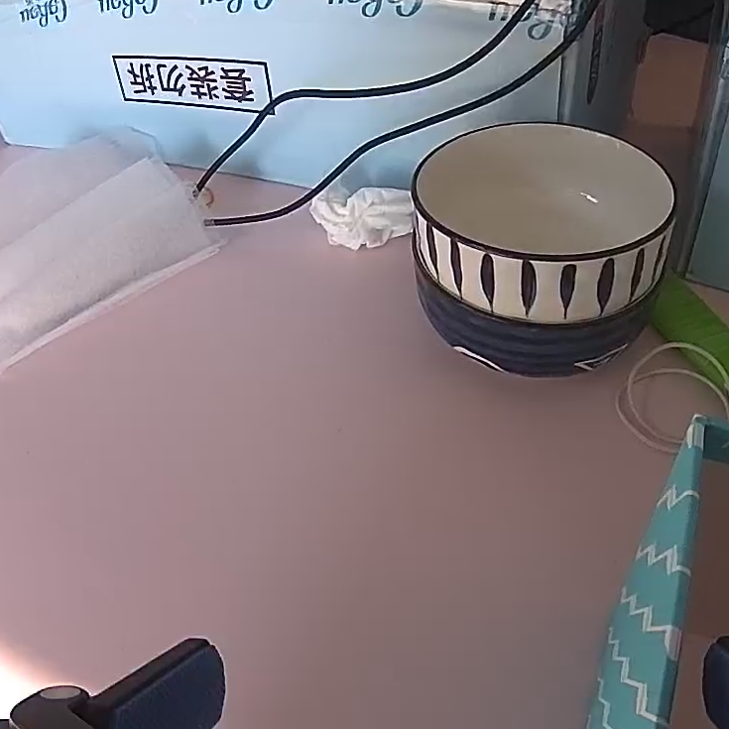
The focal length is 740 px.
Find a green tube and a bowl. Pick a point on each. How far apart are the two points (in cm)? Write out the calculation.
Green tube: pixel (681, 316), depth ≈ 32.2 cm
Bowl: pixel (544, 227), depth ≈ 30.9 cm
Offset across the image ≈ 7.4 cm
Depth offset = 32.2 − 30.9 = 1.3 cm
Distance = √(offset across the image² + depth offset²) = √(7.4² + 1.3²) = 7.5 cm
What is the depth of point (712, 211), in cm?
31.2
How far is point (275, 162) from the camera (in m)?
0.388
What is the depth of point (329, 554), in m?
0.268
